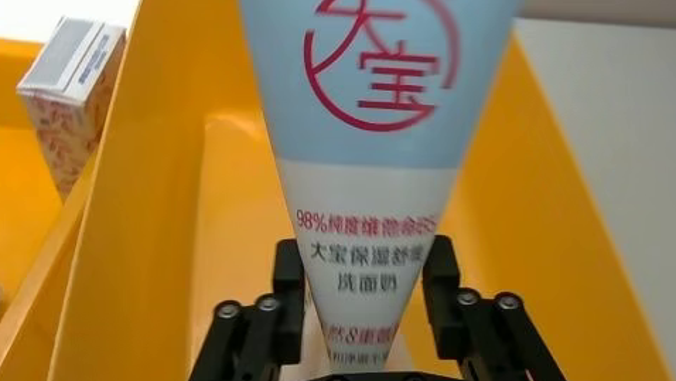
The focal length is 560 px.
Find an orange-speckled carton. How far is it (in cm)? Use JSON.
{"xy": [65, 91], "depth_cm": 27.0}
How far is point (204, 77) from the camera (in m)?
0.377
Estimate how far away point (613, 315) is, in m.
0.210
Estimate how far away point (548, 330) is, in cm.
25.9
